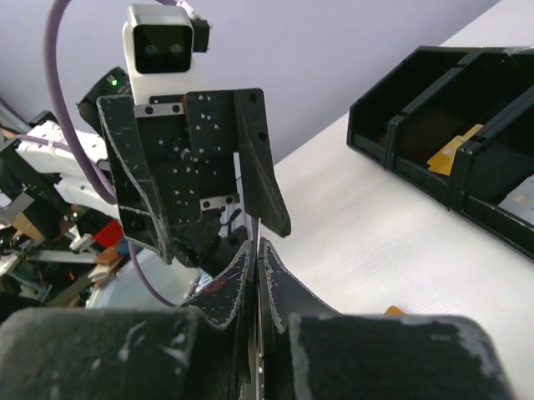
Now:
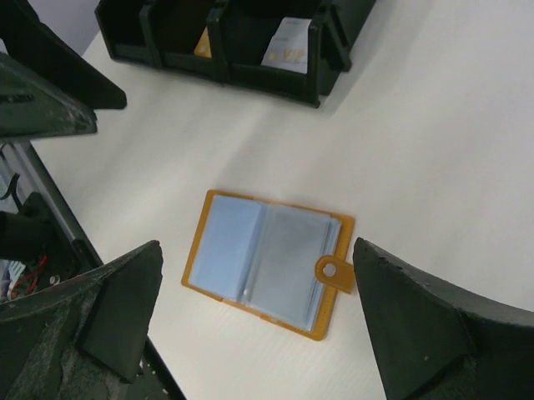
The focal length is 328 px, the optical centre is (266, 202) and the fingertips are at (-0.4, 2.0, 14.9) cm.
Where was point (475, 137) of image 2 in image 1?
out of view
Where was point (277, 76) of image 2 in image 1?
[520, 228]
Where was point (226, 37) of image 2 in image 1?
[472, 169]
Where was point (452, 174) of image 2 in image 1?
out of view
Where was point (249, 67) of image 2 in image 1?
[488, 206]
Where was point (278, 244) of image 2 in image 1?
out of view
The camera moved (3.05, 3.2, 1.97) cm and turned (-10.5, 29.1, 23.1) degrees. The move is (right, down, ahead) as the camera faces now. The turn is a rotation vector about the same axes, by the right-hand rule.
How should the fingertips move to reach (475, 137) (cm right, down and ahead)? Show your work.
Same point in image 1: out of view, so can't triangulate
Depth by eye ≈ 24.8 cm
Right of the camera ≈ 16.0 cm
Down from the camera ≈ -5.0 cm
From the fingertips = (right, down, depth) - fingertips = (16.0, -5.0, 24.8) - (-0.4, 2.0, 14.9) = (16.4, -7.0, 9.9) cm
If I closed now, would that point be between the fingertips? no
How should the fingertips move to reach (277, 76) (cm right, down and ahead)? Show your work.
Same point in image 1: (520, 228)
Lens distortion: small
Without the rotation = (520, 228) rotated by (10.5, -29.1, -23.1) degrees = (303, 115)
Parallax in y = 115 - 76 = 39 px
Pixels from centre = 115 - 202 = -87 px
Depth = (focal length · move down - pixels from centre · move ahead) / parallax = (328 · 3.2 - (-87) · 1.97) / 39 = (1049.6 - (-171.39)) / 39 = 1220.99 / 39 = 31.3 cm
Right of the camera ≈ 1.0 cm
Down from the camera ≈ -12.2 cm
From the fingertips = (right, down, depth) - fingertips = (1.0, -12.2, 31.3) - (-0.4, 2.0, 14.9) = (1.4, -14.2, 16.4) cm
If I closed now, would that point be between the fingertips? no
